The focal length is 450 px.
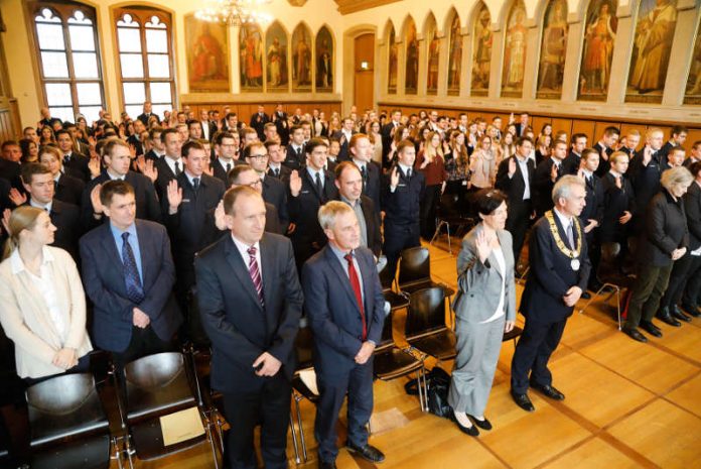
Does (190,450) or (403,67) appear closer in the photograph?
(190,450)

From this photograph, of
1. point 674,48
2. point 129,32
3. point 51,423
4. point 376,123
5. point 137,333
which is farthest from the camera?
point 129,32

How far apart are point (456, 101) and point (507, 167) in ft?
30.5

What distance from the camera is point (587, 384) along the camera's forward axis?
4188 mm

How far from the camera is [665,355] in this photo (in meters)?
4.69

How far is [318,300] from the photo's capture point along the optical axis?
2.79m

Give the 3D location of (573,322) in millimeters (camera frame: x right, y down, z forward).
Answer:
(2683, 1054, 5383)

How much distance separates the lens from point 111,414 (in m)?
3.67

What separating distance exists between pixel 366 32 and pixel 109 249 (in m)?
18.1

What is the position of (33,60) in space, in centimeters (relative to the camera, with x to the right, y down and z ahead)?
(-993, -546, 1403)

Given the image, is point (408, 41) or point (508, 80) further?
point (408, 41)

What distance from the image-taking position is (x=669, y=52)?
948cm

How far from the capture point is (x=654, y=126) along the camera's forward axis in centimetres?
1004

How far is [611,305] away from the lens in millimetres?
5844

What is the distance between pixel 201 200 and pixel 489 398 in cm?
334

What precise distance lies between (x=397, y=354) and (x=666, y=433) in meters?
2.23

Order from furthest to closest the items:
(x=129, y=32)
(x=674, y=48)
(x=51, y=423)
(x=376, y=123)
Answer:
(x=129, y=32), (x=376, y=123), (x=674, y=48), (x=51, y=423)

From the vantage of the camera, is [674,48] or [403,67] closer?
[674,48]

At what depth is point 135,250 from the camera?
324cm

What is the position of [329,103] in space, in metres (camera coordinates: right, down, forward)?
(-0.94, -5.94, 20.31)

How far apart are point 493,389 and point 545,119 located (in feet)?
33.5

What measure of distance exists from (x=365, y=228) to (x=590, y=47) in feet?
32.9

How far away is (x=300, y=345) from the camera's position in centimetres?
357
